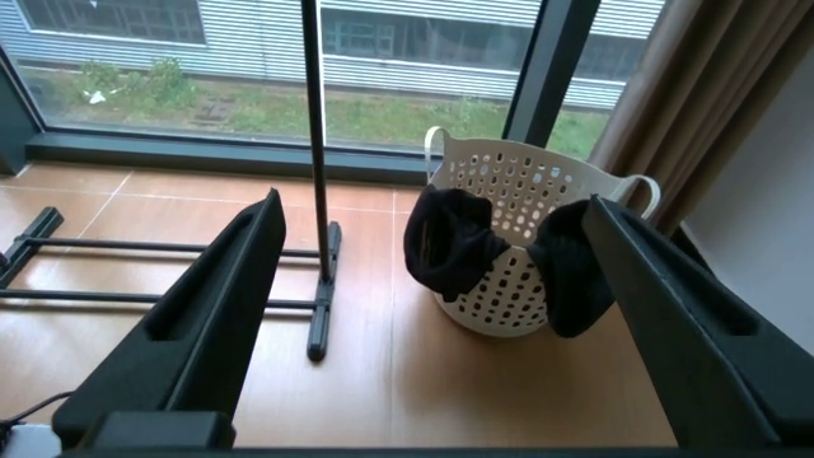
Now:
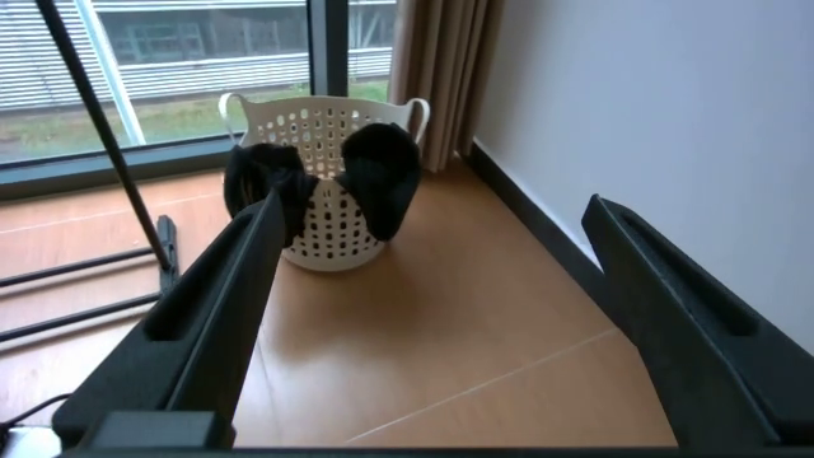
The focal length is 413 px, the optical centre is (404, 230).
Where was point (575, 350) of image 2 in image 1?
out of view
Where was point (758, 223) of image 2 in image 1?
out of view
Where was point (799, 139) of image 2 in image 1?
out of view
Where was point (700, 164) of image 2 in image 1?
out of view
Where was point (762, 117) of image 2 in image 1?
out of view
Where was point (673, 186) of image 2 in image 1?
out of view
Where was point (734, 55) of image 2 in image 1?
out of view
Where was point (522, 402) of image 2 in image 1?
out of view
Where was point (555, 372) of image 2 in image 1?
out of view
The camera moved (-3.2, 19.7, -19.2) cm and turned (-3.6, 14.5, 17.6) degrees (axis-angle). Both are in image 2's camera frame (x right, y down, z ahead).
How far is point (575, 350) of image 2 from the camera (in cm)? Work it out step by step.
Same point in image 1: out of view, so can't triangulate
Estimated depth: about 88.6 cm
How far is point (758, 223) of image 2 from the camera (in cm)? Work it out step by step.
Same point in image 1: out of view, so can't triangulate
Estimated depth: about 65.3 cm
